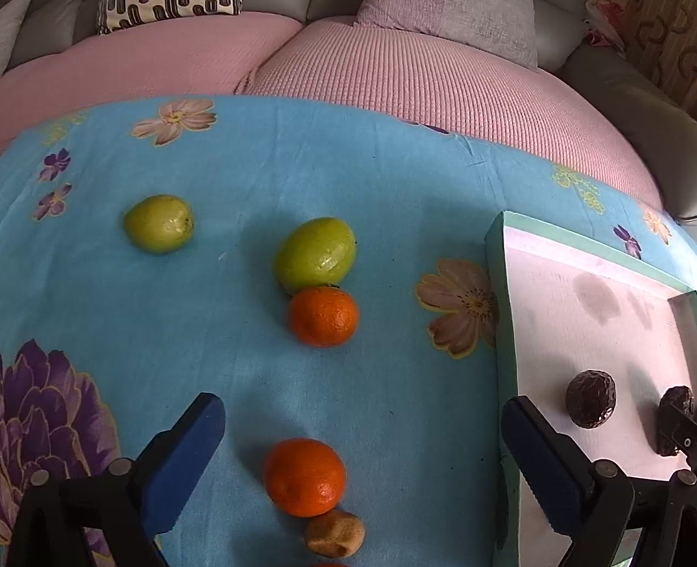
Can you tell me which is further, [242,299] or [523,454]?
[242,299]

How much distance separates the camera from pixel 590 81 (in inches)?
22.37

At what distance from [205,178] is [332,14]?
726mm

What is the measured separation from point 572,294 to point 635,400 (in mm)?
101

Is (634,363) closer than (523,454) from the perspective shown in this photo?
No

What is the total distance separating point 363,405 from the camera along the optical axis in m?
0.159

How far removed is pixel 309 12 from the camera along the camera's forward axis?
643 mm

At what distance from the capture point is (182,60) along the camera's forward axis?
37.0 centimetres

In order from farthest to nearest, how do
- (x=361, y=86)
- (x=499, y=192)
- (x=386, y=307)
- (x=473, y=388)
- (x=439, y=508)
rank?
(x=361, y=86)
(x=499, y=192)
(x=386, y=307)
(x=473, y=388)
(x=439, y=508)

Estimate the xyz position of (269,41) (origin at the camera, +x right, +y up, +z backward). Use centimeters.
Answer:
(-15.6, 47.0, -50.9)

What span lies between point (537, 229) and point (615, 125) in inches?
24.84

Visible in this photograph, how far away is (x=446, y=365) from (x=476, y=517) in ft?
0.286

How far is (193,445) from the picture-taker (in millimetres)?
80

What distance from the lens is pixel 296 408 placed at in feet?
0.502

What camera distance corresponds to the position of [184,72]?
355 millimetres

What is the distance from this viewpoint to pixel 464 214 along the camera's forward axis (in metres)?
0.244

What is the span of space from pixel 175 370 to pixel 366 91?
14.06 inches

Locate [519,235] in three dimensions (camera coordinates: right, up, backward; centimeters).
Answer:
(12.3, 3.6, -21.7)

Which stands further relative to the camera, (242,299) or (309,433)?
(242,299)

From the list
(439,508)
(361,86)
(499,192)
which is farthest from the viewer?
(361,86)

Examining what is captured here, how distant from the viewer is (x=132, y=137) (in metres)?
0.245

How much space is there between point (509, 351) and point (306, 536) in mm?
134

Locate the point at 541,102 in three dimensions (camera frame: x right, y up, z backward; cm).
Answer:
(30.6, 29.7, -41.5)
